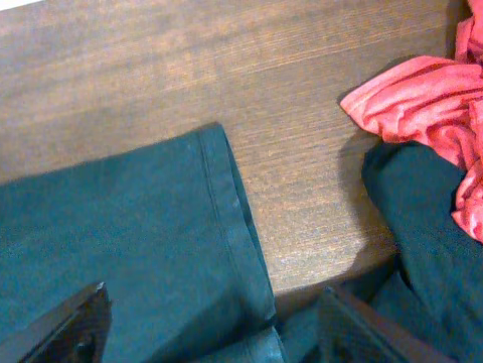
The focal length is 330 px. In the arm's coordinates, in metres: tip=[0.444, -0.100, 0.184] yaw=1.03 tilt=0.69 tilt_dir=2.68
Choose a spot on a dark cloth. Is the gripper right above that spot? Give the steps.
Dark cloth: at (132, 221)
Spot straight below the gripper: (227, 278)
Offset right in the picture ≈ -0.086 m
Offset up in the picture ≈ 0.049 m
Picture right, in the arm's axes = (cos(yaw), sin(yaw)) = (cos(1.03), sin(1.03)) = (0.515, 0.857)
Picture up, in the arm's axes = (-sin(yaw), cos(yaw)) = (-0.857, 0.515)
Move = offset right · picture right + offset up · picture up = -0.086 · (0.515, 0.857) + 0.049 · (-0.857, 0.515) = (-0.086, -0.048) m
Goal = tip + move = (0.444, -0.100) + (-0.086, -0.048) = (0.358, -0.148) m
Distance to move = √((-0.086)² + (-0.048)²) = 0.098 m
Lined up (within 0.02 m)? 0.098 ≥ 0.02, so no
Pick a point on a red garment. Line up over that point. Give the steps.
Red garment: at (456, 105)
Spot straight below the gripper: (227, 278)
Offset right in the picture ≈ 0.197 m
Offset up in the picture ≈ 0.144 m
Picture right, in the arm's axes = (cos(yaw), sin(yaw)) = (cos(1.03), sin(1.03)) = (0.515, 0.857)
Picture up, in the arm's axes = (-sin(yaw), cos(yaw)) = (-0.857, 0.515)
Move = offset right · picture right + offset up · picture up = 0.197 · (0.515, 0.857) + 0.144 · (-0.857, 0.515) = (-0.022, 0.243) m
Goal = tip + move = (0.444, -0.100) + (-0.022, 0.243) = (0.422, 0.143) m
Distance to move = √((-0.022)² + 0.243²) = 0.244 m
Already lined up (within 0.02 m)? 0.244 ≥ 0.02, so no
